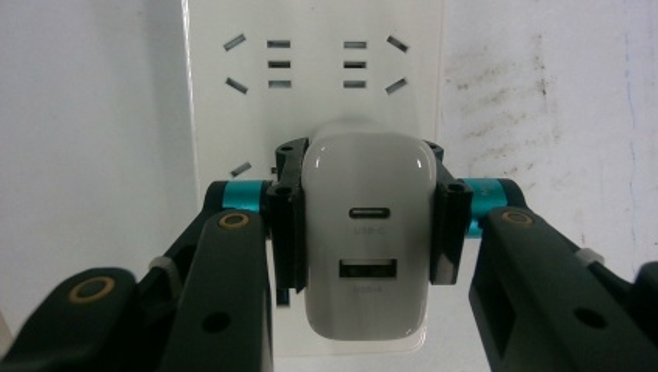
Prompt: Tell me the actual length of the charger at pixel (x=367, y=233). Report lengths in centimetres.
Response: Tip to tip, the charger at pixel (x=367, y=233) measures about 5.7 centimetres.

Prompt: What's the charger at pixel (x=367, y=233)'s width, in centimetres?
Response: In reality, the charger at pixel (x=367, y=233) is 3.1 centimetres wide.

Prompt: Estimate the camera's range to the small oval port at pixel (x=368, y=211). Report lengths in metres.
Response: The distance from the camera to the small oval port at pixel (x=368, y=211) is 0.084 metres.

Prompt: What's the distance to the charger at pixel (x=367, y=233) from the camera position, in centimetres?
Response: The charger at pixel (x=367, y=233) lies at roughly 8.6 centimetres from the camera.

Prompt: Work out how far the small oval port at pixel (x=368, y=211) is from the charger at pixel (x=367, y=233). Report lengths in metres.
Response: Straight-line distance, the small oval port at pixel (x=368, y=211) to the charger at pixel (x=367, y=233): 0.006 metres.

